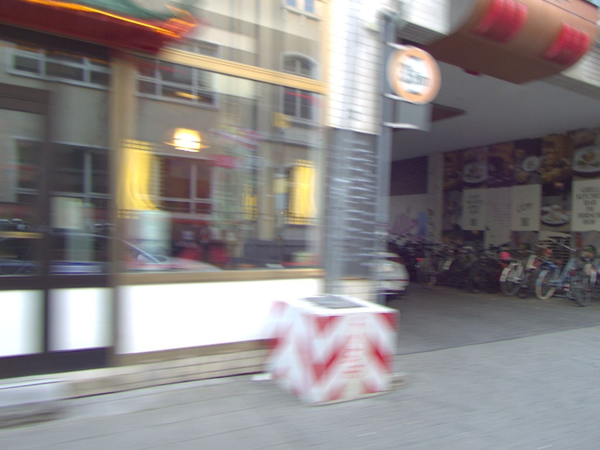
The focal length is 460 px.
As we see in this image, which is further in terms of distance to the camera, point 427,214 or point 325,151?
point 427,214

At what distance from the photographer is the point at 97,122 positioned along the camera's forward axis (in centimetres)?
421

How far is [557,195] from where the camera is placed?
11870 millimetres

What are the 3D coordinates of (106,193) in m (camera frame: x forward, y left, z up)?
(4.58, 1.91, 0.29)

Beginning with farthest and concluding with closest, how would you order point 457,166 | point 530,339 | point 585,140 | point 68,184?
point 457,166 → point 585,140 → point 530,339 → point 68,184

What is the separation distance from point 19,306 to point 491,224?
12655 mm

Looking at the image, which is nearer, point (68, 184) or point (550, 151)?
point (68, 184)

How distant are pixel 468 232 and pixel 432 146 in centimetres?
285

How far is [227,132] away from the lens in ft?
14.8

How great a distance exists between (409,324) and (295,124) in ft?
11.5

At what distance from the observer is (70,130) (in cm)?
484

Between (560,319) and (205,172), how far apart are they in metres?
6.30

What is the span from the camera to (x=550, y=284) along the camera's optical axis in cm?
1063

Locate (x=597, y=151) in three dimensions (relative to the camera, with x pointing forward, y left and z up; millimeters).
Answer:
(11088, -7075, 1659)

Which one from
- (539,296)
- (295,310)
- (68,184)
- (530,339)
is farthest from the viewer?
(539,296)

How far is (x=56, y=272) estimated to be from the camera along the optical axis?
361 cm

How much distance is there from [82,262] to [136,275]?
0.57 m

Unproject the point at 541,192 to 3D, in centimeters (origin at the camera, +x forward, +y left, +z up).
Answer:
(1226, -637, 82)

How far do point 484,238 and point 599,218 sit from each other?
3.23m

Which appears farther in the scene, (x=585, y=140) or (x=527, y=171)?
(x=527, y=171)

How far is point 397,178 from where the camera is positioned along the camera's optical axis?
1690cm

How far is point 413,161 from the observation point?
16.3 metres

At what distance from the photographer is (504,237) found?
13.2 metres
